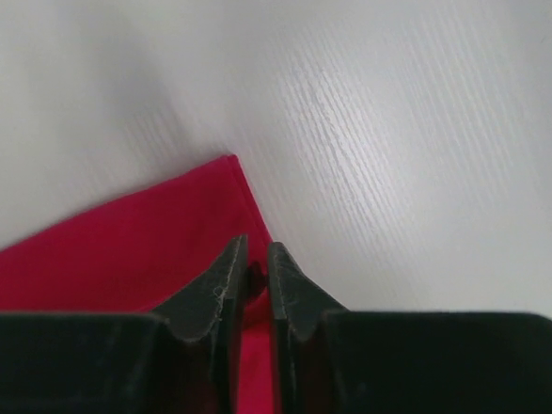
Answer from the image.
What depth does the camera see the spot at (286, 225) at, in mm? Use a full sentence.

Relative to the camera, the spot at (286, 225) sits at a depth of 232 millimeters.

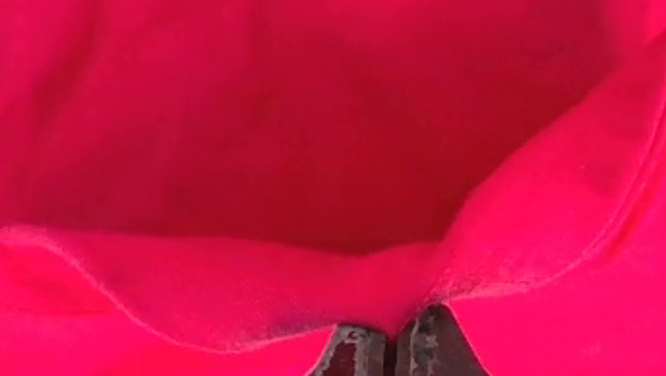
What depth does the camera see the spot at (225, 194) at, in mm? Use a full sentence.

Relative to the camera, the spot at (225, 194) sits at a depth of 251 millimeters.

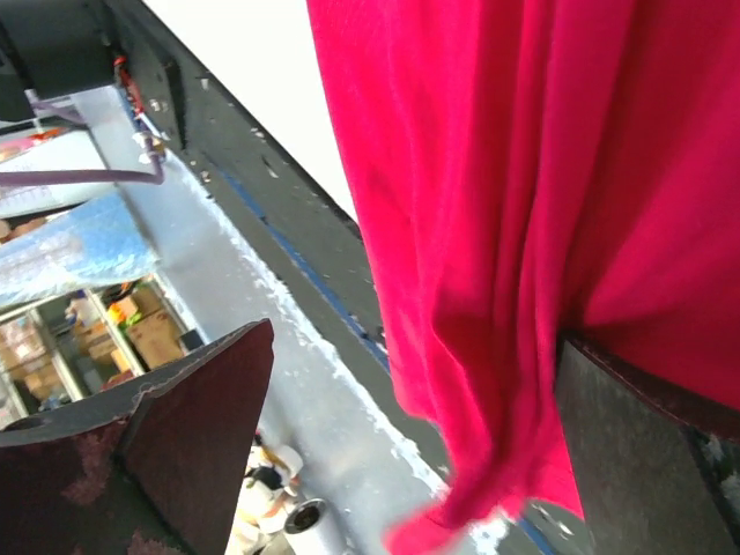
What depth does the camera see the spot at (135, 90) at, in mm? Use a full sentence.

Relative to the camera, the spot at (135, 90) sits at a depth of 370 millimeters.

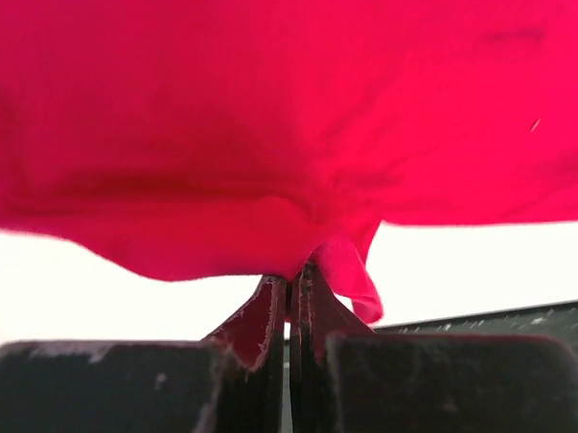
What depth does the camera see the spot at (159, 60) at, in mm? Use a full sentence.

Relative to the camera, the spot at (159, 60) sits at a depth of 195 millimeters.

